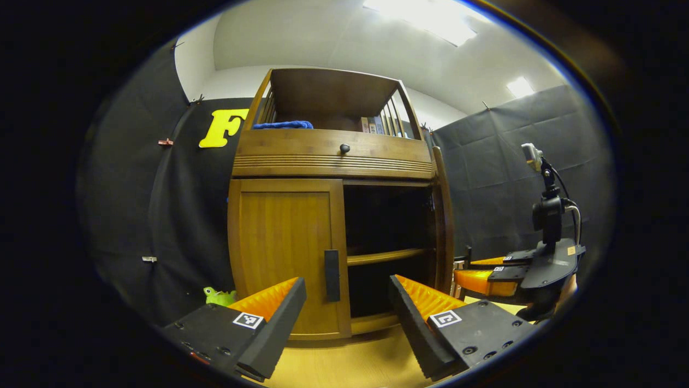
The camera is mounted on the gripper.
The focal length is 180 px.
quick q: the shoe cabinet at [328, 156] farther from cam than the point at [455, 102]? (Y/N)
N
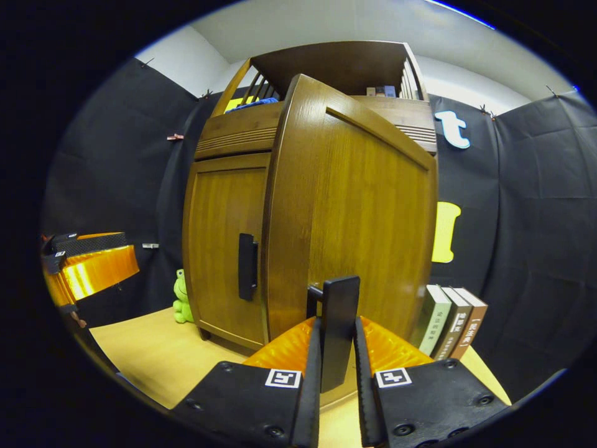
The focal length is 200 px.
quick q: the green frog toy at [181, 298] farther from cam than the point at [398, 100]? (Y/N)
Y
